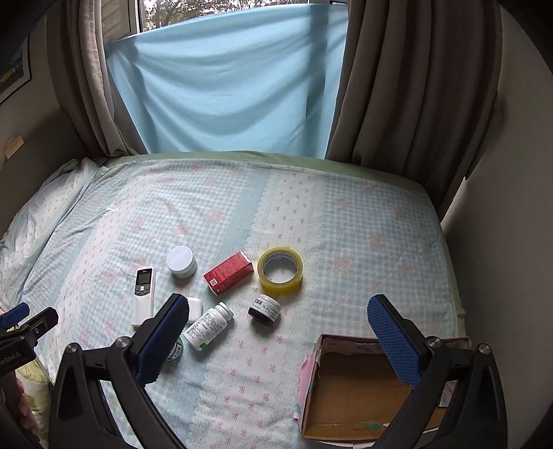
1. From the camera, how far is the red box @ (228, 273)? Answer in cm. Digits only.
43.8
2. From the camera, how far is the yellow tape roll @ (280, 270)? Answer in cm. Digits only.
47.9
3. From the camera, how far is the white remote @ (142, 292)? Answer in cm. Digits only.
42.7
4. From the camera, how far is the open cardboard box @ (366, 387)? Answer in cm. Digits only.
30.6
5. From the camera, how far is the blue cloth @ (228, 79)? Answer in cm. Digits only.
73.6
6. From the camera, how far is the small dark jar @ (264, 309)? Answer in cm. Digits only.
37.9
